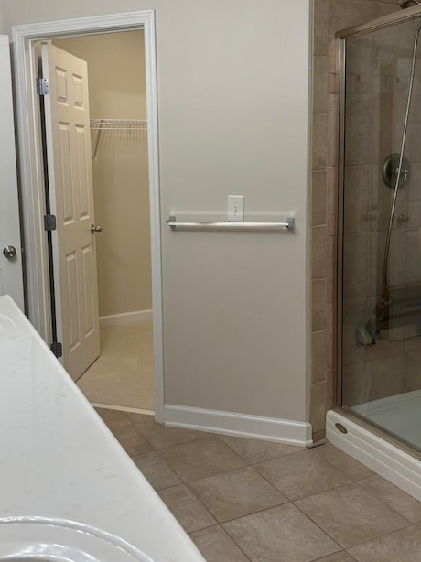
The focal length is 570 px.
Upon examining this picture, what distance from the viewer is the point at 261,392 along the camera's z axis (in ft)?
9.31

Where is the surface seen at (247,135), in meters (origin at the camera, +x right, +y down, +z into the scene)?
(0.17, -0.66, 2.59)

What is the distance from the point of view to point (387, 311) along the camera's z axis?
266 centimetres

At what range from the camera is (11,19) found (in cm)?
284

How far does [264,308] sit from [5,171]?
147 centimetres

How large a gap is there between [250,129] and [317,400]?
1.32 meters

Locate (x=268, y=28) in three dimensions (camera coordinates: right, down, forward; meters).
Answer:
(0.26, -1.11, 2.47)

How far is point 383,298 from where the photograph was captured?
8.73ft

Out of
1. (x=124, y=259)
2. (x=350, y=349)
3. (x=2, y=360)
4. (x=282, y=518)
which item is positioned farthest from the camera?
(x=124, y=259)

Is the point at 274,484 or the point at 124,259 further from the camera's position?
the point at 124,259

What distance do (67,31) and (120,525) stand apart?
8.44 feet

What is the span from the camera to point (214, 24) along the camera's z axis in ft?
8.35

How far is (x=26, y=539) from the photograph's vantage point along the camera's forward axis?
0.76 m

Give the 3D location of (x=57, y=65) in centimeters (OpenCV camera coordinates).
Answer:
(-85, -119, 309)

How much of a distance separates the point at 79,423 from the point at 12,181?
83.6 inches

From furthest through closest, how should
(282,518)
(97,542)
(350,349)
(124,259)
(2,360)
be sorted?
(124,259) > (350,349) > (282,518) > (2,360) > (97,542)

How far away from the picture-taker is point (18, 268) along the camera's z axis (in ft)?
9.78

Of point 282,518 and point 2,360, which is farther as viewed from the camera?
point 282,518

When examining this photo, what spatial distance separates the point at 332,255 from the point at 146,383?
1.49 metres

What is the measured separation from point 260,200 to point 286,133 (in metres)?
0.33

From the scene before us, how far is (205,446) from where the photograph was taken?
2.80 meters

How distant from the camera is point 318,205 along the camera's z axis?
2.61 metres
